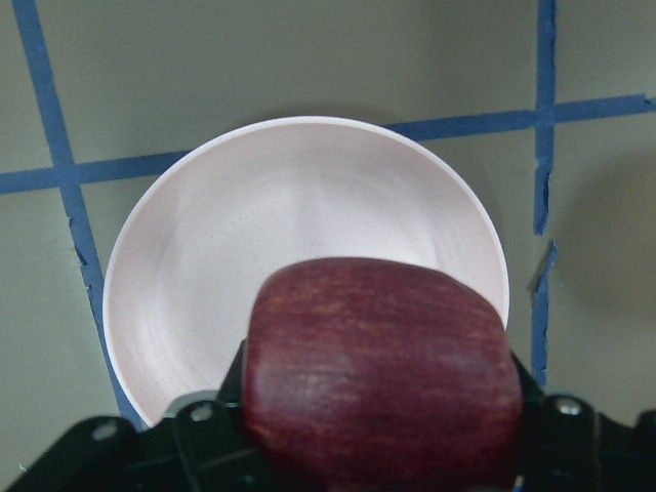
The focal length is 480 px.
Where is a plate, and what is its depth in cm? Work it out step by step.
Location: (277, 194)
Edge pixels: (103, 303), (475, 196)
Size in pixels = sqrt((475 - 103)^2 + (303 - 196)^2) = 387 px
Actual size: about 18.1 cm
Distance = focal length * actual size / size in pixels = 480 * 18.1 / 387 = 22.4 cm
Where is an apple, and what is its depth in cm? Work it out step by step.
Location: (381, 381)
Edge pixels: (243, 374), (517, 374)
Size in pixels = 517 - 243 = 274 px
Actual size: about 6.6 cm
Distance = focal length * actual size / size in pixels = 480 * 6.6 / 274 = 11.6 cm
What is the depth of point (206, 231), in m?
0.24
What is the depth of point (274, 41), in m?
0.23
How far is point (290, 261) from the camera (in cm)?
25.1
